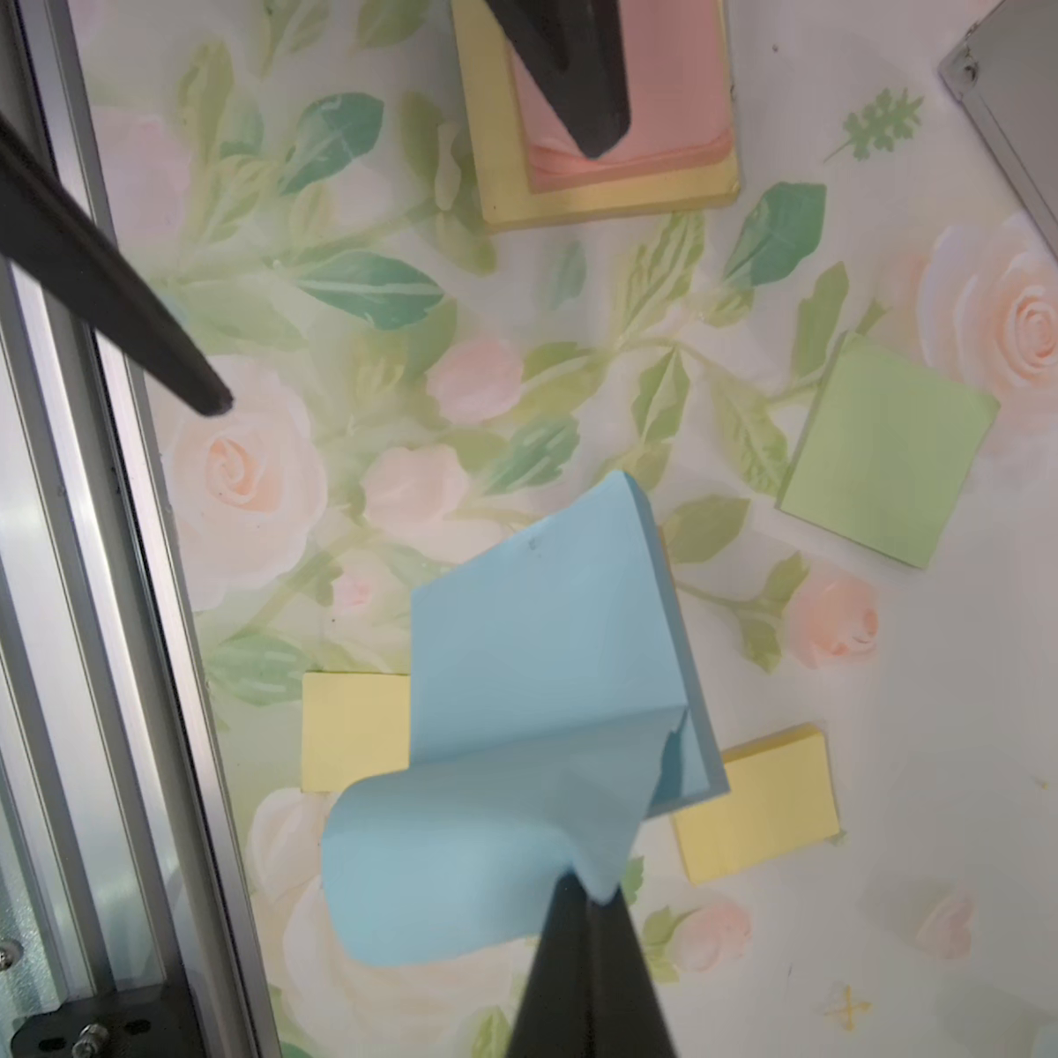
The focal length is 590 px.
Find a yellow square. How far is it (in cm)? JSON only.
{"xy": [777, 813], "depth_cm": 28.8}
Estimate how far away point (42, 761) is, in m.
0.26
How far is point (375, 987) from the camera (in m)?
0.29
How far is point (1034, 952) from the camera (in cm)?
33.2
